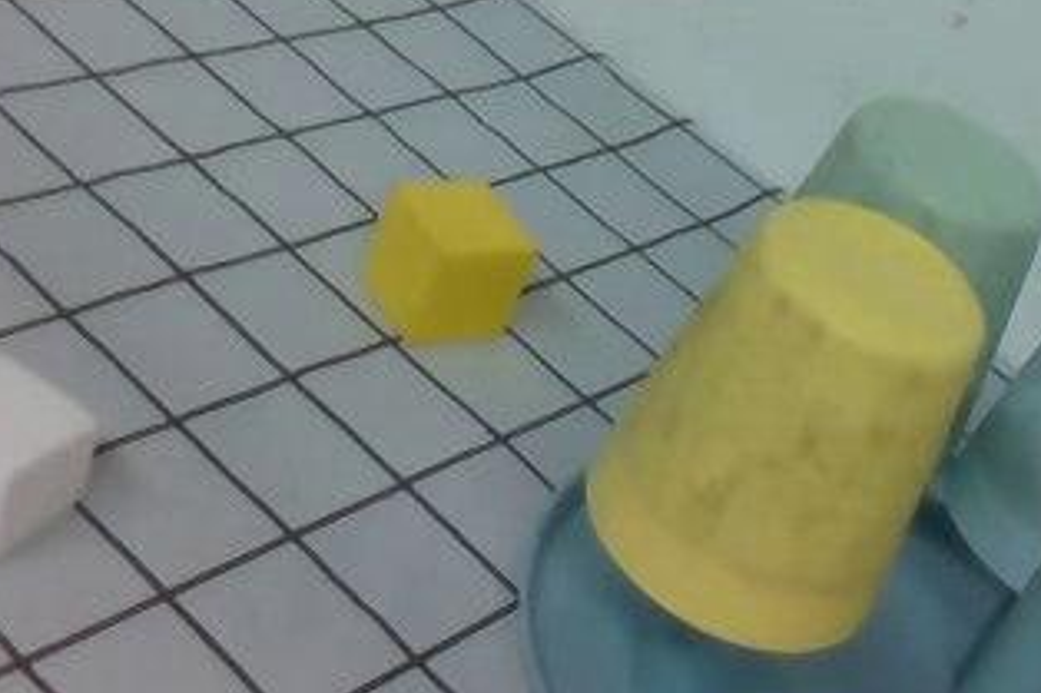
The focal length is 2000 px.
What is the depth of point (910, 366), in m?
0.366
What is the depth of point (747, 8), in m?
0.670
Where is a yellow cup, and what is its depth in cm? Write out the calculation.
Position in the image: (760, 479)
Endpoints: (690, 621), (890, 220)
Span in pixels = √((890 − 690)² + (621 − 220)²) = 448 px
Actual span ≈ 8.6 cm
Distance from the camera = focal length × actual span ÷ span in pixels = 2000 × 8.6 ÷ 448 = 38.4 cm
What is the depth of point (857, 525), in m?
0.381
